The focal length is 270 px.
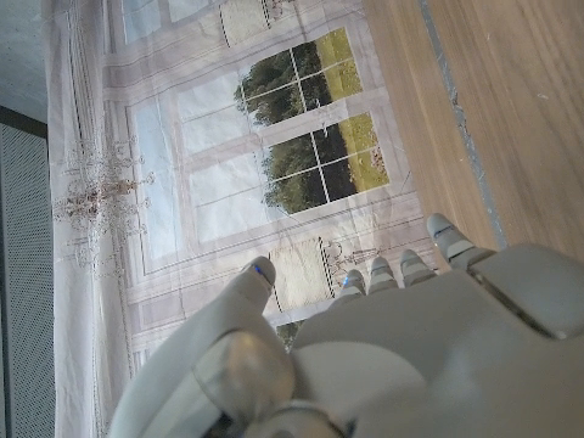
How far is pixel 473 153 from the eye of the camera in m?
0.228

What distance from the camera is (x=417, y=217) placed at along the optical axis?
0.457 meters

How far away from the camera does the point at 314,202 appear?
0.517 metres

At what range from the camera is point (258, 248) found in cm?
52.9

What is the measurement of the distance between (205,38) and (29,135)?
1148 mm

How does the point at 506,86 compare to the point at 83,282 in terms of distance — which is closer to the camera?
the point at 506,86

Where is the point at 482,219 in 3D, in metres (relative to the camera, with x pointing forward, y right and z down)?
(0.234, 0.180, 0.000)

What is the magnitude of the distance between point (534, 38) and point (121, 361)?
73.0cm

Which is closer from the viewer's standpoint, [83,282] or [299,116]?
[299,116]

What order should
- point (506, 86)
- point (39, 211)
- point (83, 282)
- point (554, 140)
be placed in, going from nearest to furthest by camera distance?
point (554, 140)
point (506, 86)
point (83, 282)
point (39, 211)

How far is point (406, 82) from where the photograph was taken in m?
0.384

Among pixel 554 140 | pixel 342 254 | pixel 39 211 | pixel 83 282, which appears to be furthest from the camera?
pixel 39 211

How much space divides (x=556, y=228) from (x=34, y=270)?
5.096 feet

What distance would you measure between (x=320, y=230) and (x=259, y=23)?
0.451 meters

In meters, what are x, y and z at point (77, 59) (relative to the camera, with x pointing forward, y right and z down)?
(0.767, -0.526, -0.364)

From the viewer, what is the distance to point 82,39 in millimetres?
777

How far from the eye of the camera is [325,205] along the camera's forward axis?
50.9 cm

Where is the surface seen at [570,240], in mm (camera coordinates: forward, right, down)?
(133, 158, 11)

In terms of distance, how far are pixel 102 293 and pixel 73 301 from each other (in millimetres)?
79

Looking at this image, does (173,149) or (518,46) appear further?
(173,149)

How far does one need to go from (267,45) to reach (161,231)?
0.430 meters

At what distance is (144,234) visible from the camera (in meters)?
0.617

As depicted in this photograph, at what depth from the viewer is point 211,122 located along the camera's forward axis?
0.619 meters
